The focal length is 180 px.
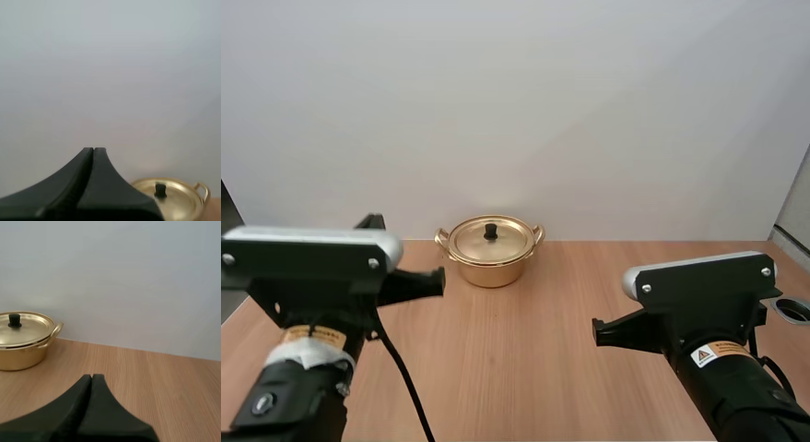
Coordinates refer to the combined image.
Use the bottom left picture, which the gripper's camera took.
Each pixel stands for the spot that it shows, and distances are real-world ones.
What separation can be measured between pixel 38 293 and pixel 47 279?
0.157 feet

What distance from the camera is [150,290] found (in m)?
0.447

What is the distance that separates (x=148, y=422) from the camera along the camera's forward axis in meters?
0.308

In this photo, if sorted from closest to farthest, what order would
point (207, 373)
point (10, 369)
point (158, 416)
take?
point (158, 416) < point (10, 369) < point (207, 373)

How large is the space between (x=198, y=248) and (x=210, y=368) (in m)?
0.314

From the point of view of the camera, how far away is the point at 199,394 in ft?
1.273

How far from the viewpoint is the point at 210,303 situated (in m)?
0.453

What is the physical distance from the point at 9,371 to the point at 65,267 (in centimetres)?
26.7

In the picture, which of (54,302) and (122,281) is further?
(54,302)

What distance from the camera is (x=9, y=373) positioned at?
368 millimetres

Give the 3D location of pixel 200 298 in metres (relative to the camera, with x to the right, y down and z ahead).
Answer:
(0.230, -0.083, 0.449)

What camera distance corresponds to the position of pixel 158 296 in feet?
1.483

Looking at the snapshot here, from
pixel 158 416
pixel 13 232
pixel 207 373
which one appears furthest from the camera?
pixel 207 373

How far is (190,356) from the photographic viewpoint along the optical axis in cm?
52.6

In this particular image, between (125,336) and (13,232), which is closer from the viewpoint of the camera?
(13,232)

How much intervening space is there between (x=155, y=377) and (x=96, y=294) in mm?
252

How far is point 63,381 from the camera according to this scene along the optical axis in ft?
1.207

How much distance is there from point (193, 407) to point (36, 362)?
0.346 m

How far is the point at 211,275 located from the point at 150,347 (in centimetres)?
24.3

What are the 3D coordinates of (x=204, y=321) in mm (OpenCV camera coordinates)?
(253, -27, 475)

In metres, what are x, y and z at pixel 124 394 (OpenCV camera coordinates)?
(0.030, 0.127, 0.361)

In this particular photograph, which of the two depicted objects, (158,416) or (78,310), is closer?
(158,416)

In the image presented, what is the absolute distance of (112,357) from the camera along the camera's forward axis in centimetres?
47.1
